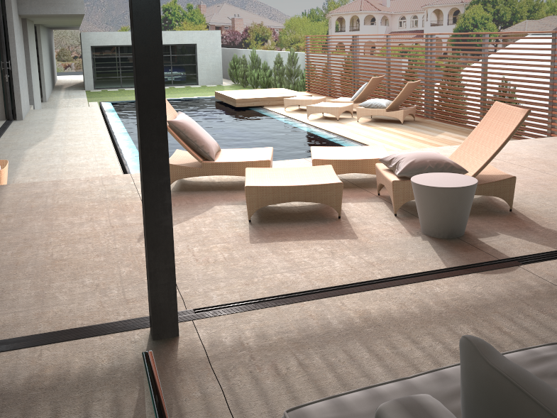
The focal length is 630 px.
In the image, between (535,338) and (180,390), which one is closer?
(180,390)

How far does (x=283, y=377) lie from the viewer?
2.72 m

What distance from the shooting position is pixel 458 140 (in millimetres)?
10076

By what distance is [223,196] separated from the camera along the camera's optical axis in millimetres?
5793

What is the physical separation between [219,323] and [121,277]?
979 mm

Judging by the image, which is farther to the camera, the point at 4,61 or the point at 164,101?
the point at 4,61

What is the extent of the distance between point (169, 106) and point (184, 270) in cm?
280

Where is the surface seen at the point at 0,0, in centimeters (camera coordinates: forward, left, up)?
(1318, 590, 442)

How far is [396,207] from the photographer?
196 inches

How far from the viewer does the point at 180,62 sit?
104 feet

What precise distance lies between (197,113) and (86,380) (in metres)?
12.3

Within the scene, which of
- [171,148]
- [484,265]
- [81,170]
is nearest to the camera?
[484,265]

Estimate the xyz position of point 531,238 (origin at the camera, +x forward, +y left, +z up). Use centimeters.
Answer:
(438, -178, -21)

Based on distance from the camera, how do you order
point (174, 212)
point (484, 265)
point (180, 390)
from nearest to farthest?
1. point (180, 390)
2. point (484, 265)
3. point (174, 212)

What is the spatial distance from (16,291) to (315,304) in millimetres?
1761

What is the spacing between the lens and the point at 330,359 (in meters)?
2.85

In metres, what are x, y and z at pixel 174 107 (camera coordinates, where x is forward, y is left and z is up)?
(15.93, 2.66, 2.59)

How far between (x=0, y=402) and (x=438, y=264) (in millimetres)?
2539

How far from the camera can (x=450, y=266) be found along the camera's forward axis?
393 centimetres

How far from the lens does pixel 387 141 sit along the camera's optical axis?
10177 millimetres

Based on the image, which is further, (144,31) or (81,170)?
(81,170)

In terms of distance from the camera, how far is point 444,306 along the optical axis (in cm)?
334

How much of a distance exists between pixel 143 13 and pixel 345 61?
1409cm
